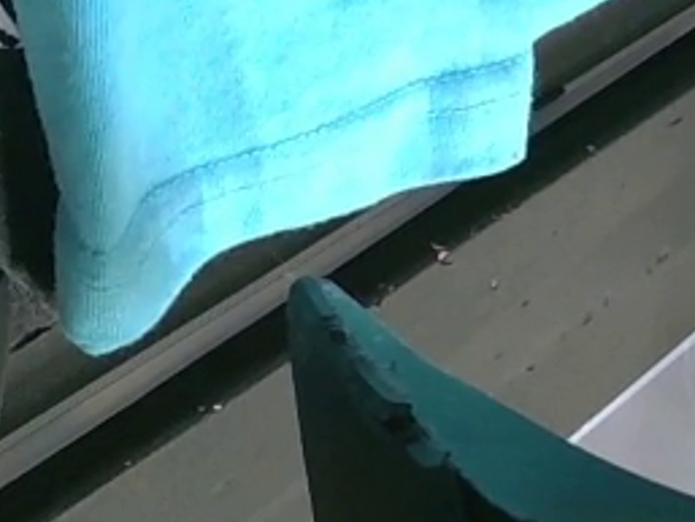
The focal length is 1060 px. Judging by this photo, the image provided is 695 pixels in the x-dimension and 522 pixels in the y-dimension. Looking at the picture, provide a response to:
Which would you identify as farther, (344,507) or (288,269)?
(288,269)

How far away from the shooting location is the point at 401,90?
171mm

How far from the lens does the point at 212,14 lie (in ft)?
0.46

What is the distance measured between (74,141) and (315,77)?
43mm

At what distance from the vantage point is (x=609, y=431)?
0.38 metres

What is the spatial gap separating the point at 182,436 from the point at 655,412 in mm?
250

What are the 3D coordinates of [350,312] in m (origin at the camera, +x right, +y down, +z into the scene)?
(0.000, 0.006, 0.130)

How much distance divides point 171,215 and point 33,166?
22mm

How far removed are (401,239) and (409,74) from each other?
0.06 metres

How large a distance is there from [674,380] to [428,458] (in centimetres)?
33.3

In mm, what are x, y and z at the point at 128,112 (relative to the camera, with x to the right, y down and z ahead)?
(-28, -19, 134)

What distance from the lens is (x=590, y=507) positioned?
0.252 feet

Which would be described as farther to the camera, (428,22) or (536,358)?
(536,358)

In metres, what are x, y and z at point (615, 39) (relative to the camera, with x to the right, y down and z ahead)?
(0.059, -0.050, 0.247)

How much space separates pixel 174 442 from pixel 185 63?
84mm

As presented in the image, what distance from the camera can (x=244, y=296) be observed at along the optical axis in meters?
0.20

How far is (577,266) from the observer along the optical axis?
0.936ft

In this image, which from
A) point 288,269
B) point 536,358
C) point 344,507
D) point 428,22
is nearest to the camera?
point 344,507

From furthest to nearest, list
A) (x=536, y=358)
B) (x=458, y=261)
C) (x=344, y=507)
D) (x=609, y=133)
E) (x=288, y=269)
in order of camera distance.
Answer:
(x=536, y=358) > (x=609, y=133) > (x=458, y=261) > (x=288, y=269) > (x=344, y=507)

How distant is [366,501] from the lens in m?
0.10

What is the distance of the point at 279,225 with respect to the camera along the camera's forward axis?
0.17 meters

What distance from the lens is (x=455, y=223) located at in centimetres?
23.7
